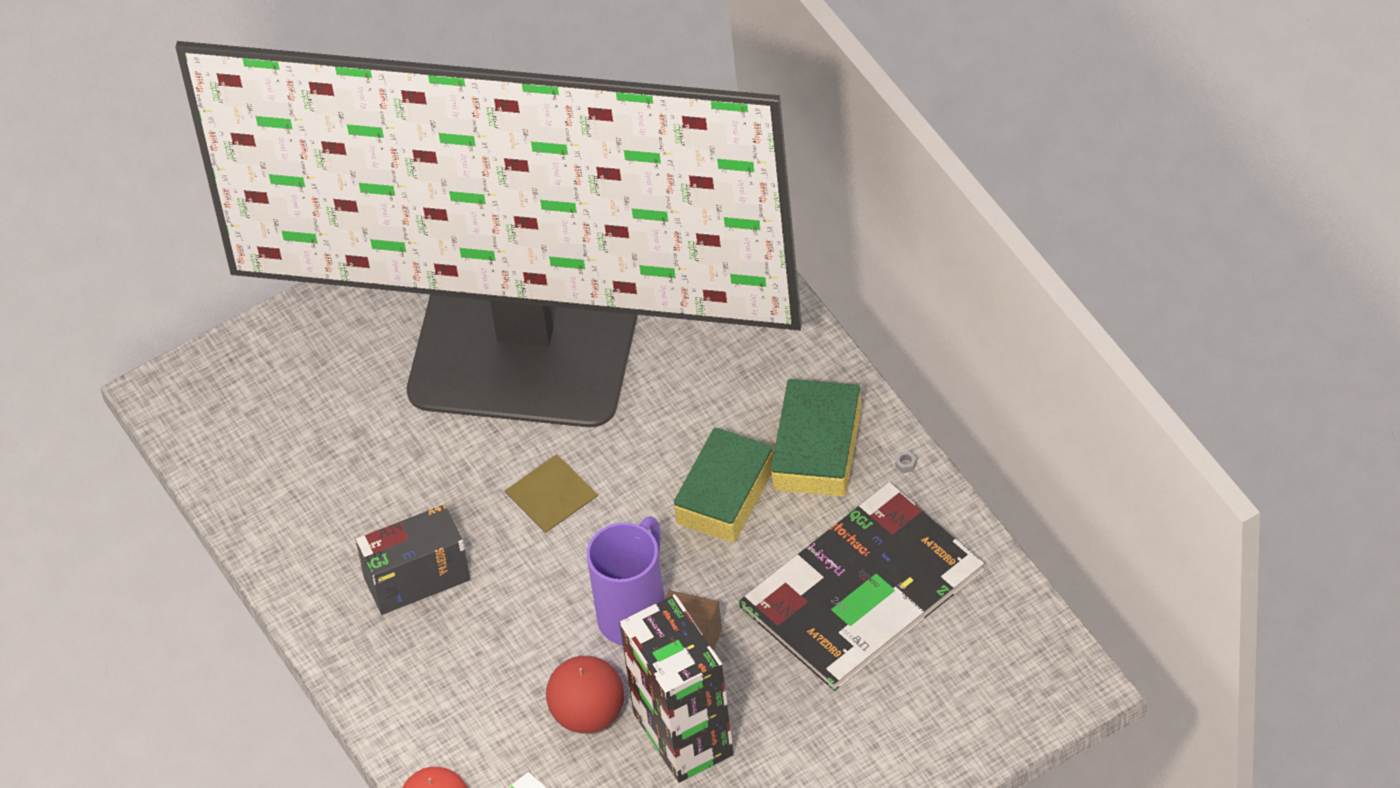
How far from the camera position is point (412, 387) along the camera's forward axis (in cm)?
528.4

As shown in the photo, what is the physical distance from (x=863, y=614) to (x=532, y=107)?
602mm

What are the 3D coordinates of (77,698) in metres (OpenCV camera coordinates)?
(-0.745, 0.364, 6.149)

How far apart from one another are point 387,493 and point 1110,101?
166.0 centimetres

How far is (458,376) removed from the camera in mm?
5288

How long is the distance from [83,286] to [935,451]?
167.5 centimetres

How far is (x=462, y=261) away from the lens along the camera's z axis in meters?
5.19

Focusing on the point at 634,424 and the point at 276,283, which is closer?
the point at 634,424

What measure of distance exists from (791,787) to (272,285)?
1719 mm

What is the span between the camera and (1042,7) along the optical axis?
21.880ft

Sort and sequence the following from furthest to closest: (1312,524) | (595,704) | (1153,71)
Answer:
(1153,71) > (1312,524) > (595,704)

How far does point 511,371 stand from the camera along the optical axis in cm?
528.7

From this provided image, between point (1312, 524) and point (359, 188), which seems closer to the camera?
point (359, 188)

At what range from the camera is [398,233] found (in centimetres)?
517.0

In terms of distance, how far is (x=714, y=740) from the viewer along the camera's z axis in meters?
4.97

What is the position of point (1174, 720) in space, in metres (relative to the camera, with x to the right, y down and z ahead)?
(0.490, 0.337, 5.302)

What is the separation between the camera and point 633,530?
504.1 centimetres
